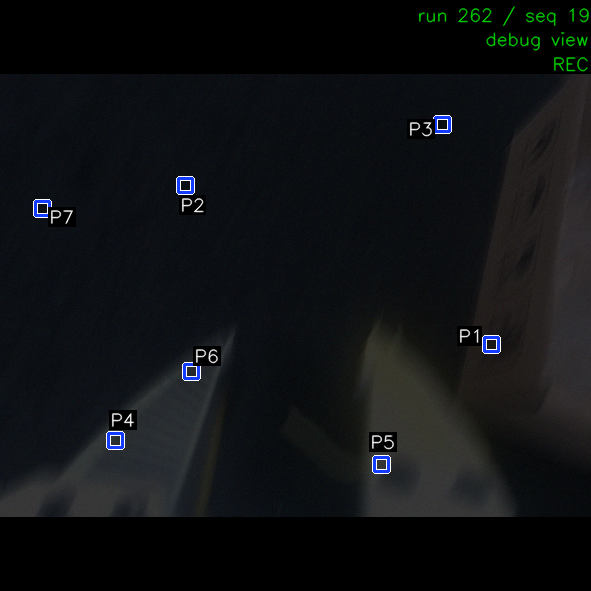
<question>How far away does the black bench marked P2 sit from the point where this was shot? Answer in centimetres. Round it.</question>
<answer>19 centimetres</answer>
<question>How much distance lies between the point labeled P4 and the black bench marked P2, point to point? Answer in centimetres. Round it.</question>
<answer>13 centimetres</answer>
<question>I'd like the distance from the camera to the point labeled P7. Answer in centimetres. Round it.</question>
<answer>18 centimetres</answer>
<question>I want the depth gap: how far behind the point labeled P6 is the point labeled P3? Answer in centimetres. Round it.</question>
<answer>10 centimetres</answer>
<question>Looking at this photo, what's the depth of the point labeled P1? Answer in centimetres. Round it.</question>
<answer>16 centimetres</answer>
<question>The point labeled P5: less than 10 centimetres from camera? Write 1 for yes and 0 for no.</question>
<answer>1</answer>
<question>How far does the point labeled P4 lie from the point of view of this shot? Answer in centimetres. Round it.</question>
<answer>9 centimetres</answer>
